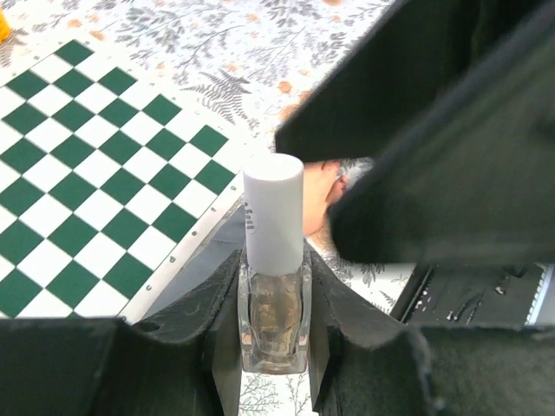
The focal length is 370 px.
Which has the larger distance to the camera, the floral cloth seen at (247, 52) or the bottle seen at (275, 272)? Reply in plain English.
Measured from the camera, the farther of the floral cloth seen at (247, 52) and the bottle seen at (275, 272) is the floral cloth.
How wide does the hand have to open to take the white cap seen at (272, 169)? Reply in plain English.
A gripper closing on the white cap seen at (272, 169) needs an opening of about 1.4 centimeters.
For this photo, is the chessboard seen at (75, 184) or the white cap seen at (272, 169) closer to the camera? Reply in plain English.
Measured from the camera, the closer of the chessboard seen at (75, 184) and the white cap seen at (272, 169) is the white cap.
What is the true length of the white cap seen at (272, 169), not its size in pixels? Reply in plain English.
End to end, the white cap seen at (272, 169) spans about 3.3 centimeters.
